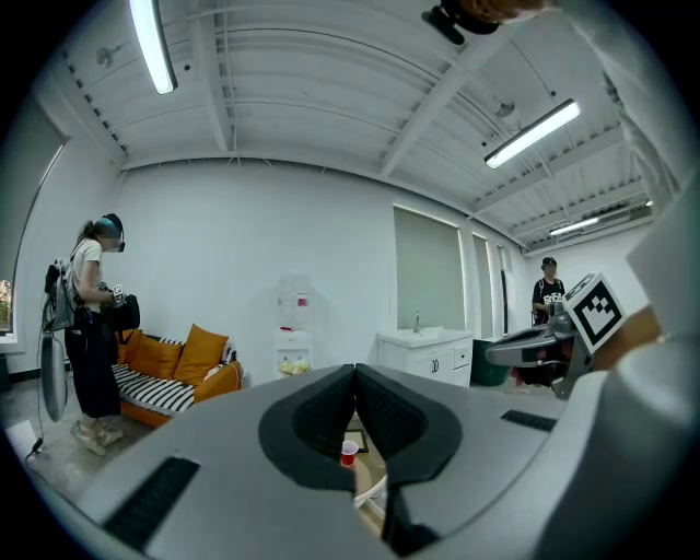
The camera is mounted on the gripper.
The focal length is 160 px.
[request] What depth would a depth sensor at the camera report for the spot at pixel (376, 245)? I need it in feet. Round it. Tell me briefly.
[reply] The spot at pixel (376, 245) lies at roughly 6 ft from the camera.
[request] For this image, determine the depth of the spot at pixel (442, 292). I need it in feet. Round it. Tell me briefly.
[reply] Seen from the camera, the spot at pixel (442, 292) lies at a depth of 7 ft.
[request] From this vantage point, how far off is the spot at pixel (445, 377)? I need it in feet. Round it. Tell me briefly.
[reply] In camera coordinates, the spot at pixel (445, 377) has a depth of 5 ft.
